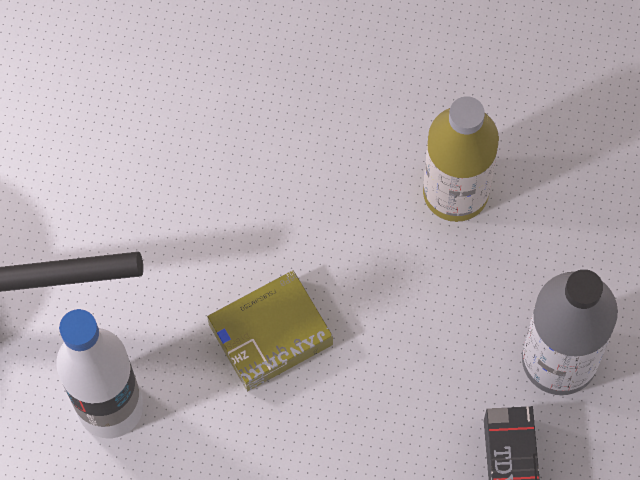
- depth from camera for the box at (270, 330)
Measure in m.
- around 1.78 meters
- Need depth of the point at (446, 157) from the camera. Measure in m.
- around 1.72 meters
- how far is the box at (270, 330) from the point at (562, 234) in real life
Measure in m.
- around 0.29 meters
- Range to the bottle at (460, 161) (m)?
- around 1.72 meters
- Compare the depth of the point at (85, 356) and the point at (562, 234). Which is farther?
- the point at (562, 234)
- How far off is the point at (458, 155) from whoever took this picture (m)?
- around 1.72 meters
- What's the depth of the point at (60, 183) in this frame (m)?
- around 1.86 meters
